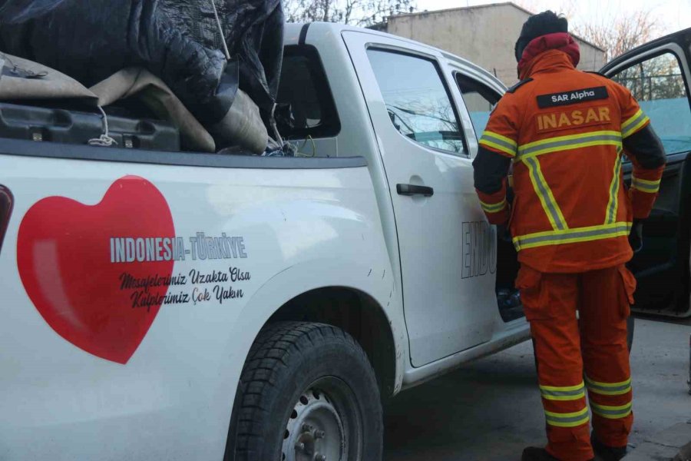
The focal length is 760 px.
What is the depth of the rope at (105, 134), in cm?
196.4
